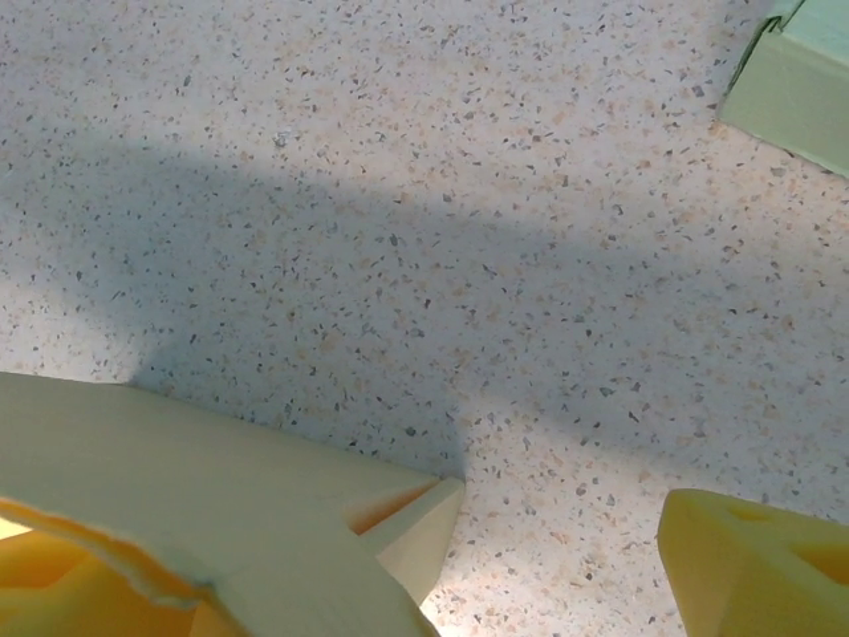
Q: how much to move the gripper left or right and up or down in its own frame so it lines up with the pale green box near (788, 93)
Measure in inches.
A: right 4.2 inches, then up 2.6 inches
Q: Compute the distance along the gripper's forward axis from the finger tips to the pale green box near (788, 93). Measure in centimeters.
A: 10.3 centimeters
